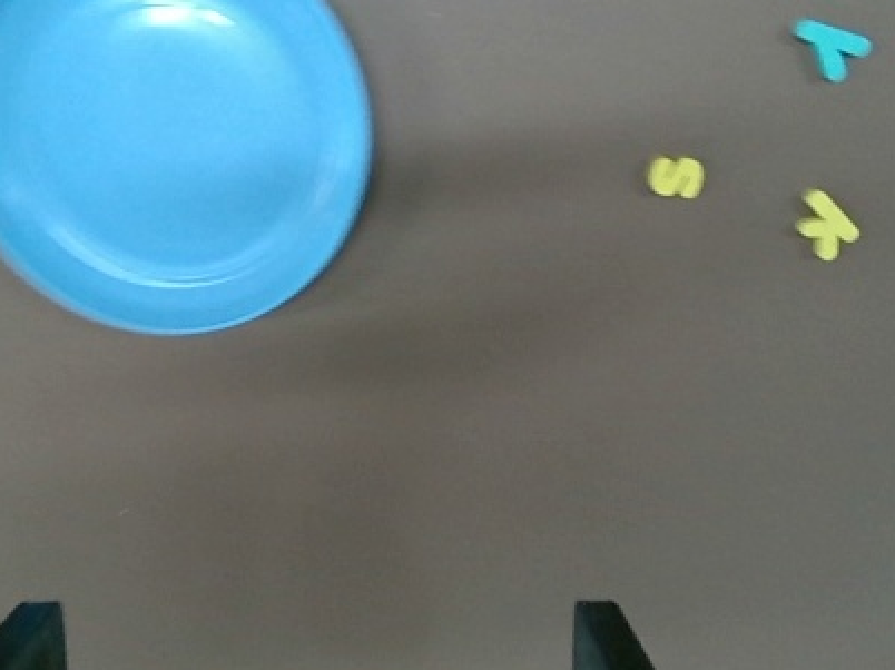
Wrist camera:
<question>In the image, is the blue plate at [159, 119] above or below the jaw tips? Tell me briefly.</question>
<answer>The blue plate at [159, 119] appears above the jaw tips in the image.</answer>
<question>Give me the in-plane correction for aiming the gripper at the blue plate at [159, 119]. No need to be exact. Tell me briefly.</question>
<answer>The offset is 0.09 m left and 0.12 m up.</answer>
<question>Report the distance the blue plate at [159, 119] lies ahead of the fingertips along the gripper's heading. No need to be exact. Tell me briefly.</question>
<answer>Close to 0.26 m.</answer>
